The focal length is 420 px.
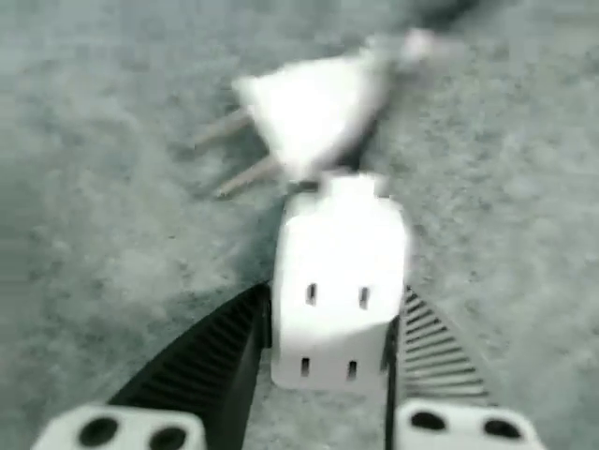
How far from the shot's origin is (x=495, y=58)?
8.8 cm

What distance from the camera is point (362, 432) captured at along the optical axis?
5.26 inches

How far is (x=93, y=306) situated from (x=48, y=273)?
0.047 feet

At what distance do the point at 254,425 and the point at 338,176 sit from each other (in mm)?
84

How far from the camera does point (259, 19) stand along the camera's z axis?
8.6cm

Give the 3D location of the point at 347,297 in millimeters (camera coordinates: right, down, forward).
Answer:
(12, 17, 105)

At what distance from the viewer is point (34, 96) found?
0.09 metres

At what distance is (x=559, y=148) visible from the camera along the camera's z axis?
0.10m

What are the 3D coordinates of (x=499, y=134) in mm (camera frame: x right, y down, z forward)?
(45, -21, 95)

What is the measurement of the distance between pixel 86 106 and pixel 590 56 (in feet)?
0.36

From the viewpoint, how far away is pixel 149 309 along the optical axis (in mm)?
116

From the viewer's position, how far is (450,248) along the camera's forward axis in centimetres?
10.7

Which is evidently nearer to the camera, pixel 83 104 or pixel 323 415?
pixel 83 104

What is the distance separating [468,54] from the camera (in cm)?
8.8

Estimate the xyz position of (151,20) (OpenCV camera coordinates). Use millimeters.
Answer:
(-30, -42, 87)

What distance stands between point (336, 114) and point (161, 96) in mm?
39

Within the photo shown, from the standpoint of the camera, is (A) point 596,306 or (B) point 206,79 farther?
(A) point 596,306

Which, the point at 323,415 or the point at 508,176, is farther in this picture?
the point at 323,415

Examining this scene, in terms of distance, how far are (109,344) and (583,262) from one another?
130 mm

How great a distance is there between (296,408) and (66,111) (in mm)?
102

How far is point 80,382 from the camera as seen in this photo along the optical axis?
0.418 feet
